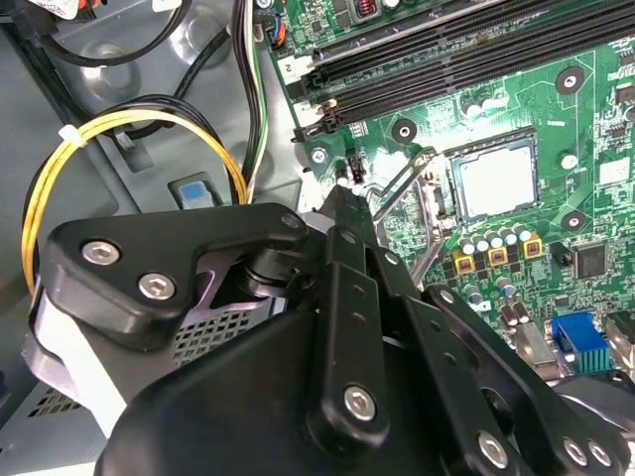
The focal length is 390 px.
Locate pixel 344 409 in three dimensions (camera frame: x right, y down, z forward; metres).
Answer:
(0.004, 0.027, 0.061)

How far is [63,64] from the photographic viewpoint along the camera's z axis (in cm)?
19.5

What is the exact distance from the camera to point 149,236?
83mm

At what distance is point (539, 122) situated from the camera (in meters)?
0.186

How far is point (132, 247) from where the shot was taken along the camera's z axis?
0.257ft

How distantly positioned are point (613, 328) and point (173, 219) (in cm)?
26.4

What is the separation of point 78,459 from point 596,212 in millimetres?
246

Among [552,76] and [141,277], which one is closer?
[141,277]

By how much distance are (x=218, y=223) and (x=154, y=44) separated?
2.73 inches

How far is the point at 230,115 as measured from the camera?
203 millimetres

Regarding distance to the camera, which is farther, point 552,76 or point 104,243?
point 552,76

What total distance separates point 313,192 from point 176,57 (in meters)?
0.097

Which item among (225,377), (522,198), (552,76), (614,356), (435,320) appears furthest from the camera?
(614,356)

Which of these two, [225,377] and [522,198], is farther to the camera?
[522,198]

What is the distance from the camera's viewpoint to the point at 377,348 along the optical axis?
7.7cm

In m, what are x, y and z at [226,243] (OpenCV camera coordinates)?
(-0.022, 0.002, 0.095)

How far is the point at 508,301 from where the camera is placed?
0.788ft

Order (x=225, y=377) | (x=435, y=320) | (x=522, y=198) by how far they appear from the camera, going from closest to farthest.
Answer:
1. (x=225, y=377)
2. (x=435, y=320)
3. (x=522, y=198)

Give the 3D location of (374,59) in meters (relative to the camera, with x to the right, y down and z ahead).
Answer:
(0.025, -0.077, 0.171)

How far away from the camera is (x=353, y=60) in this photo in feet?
0.564

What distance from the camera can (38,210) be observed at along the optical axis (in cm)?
13.6

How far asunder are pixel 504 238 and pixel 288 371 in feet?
0.580

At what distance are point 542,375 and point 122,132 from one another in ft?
0.876
